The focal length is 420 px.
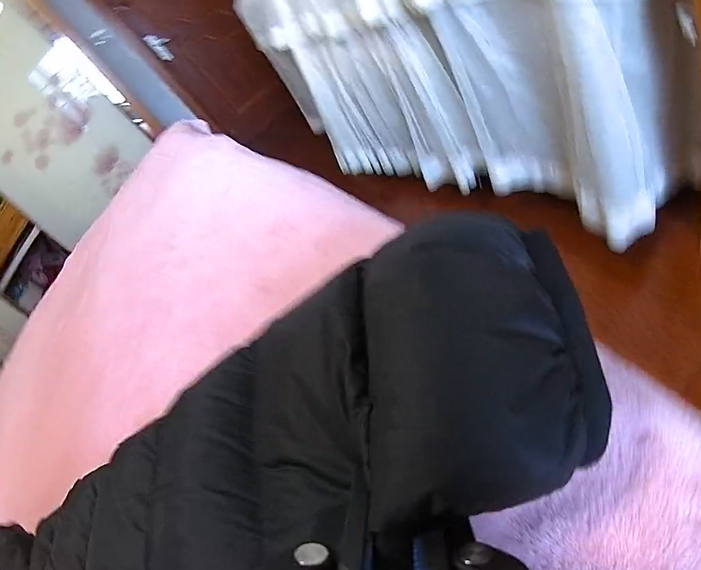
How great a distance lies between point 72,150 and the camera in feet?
5.341

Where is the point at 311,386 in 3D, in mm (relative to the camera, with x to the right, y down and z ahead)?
(-13, 34, 137)

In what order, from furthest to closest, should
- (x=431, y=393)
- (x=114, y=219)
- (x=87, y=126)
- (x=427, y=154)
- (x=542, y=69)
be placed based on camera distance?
1. (x=87, y=126)
2. (x=427, y=154)
3. (x=114, y=219)
4. (x=542, y=69)
5. (x=431, y=393)

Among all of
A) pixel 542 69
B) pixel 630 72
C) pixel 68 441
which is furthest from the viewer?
pixel 542 69

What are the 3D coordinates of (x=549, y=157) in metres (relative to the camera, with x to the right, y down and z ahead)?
(0.392, -0.274, 0.758)

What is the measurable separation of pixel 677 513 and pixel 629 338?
0.625m

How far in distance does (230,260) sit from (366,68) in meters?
0.847

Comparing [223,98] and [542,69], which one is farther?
[223,98]

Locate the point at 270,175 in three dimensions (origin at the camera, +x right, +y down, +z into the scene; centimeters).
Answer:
(-7.8, -10.8, 39.6)

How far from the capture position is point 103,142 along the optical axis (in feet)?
5.574

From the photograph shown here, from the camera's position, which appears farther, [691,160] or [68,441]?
[691,160]

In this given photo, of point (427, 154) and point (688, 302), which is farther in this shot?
point (427, 154)

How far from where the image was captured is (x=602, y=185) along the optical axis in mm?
631

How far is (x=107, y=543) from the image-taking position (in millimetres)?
156

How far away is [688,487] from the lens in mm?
94

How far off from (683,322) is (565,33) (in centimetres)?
51.0

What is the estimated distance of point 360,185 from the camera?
1.334m

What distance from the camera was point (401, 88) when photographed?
0.908 m

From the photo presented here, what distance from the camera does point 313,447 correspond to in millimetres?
128

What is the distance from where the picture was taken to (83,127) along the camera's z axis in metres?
1.610

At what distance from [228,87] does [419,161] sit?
76.57 inches

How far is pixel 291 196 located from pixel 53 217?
200.9 centimetres

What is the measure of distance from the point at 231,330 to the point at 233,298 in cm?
3.0
